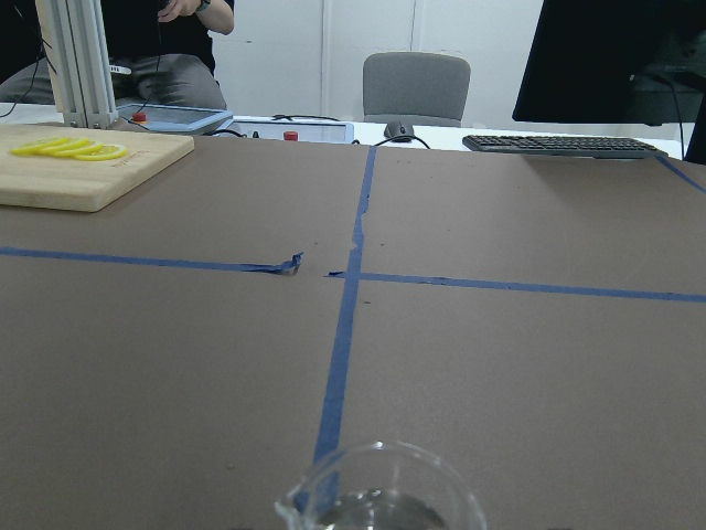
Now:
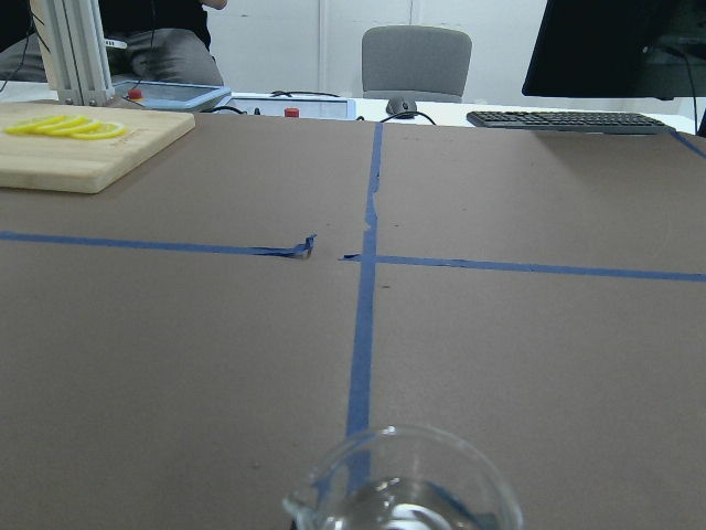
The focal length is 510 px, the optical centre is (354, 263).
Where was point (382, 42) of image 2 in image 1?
[383, 68]
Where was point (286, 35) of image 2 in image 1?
[289, 61]
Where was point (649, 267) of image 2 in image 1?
[623, 286]
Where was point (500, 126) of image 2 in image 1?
[493, 150]
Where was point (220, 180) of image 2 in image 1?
[214, 200]
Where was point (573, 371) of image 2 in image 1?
[540, 383]
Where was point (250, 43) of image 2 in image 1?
[255, 68]
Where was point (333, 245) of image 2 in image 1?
[319, 263]
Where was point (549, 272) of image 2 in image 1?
[526, 290]
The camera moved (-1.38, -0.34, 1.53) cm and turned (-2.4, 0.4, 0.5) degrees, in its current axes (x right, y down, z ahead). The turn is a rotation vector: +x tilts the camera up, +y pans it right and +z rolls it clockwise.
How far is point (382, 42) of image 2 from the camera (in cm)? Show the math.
Match in image 1: (383, 68)
Lens distortion: small
Corrected for the turn = (383, 68) rotated by (2.4, -0.4, -0.5) degrees = (378, 43)
Parallax in x = 378 - 382 = -4 px, too small to triangulate
Depth by eye: about 204.7 cm
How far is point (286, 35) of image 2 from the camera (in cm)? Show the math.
Match in image 1: (289, 61)
Lens distortion: small
Corrected for the turn = (289, 61) rotated by (2.4, -0.4, -0.5) degrees = (282, 36)
Parallax in x = 282 - 286 = -4 px, too small to triangulate
Depth by eye: about 244.0 cm
